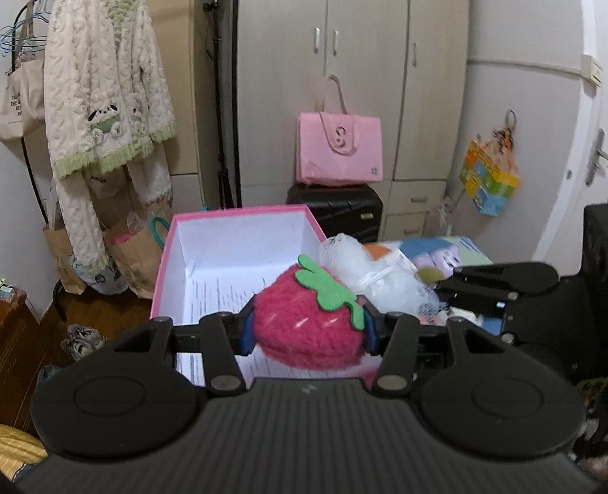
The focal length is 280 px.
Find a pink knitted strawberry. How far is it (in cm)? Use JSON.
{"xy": [308, 323], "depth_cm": 11.8}
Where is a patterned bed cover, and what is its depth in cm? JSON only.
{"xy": [445, 255], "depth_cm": 45.9}
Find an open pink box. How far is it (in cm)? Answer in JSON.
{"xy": [167, 251], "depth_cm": 32.5}
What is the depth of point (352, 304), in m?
0.125
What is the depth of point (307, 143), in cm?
98.5
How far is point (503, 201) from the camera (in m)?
0.904
